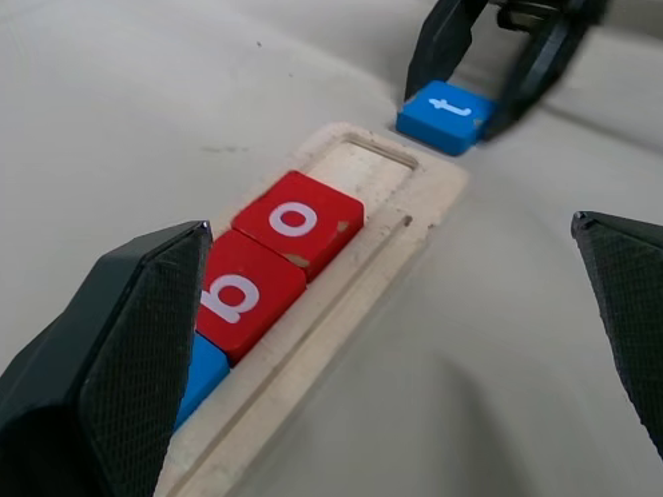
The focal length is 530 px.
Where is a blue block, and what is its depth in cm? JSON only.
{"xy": [447, 118], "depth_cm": 20.6}
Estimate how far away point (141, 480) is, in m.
0.069
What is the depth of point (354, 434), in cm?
12.7
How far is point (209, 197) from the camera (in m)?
0.190
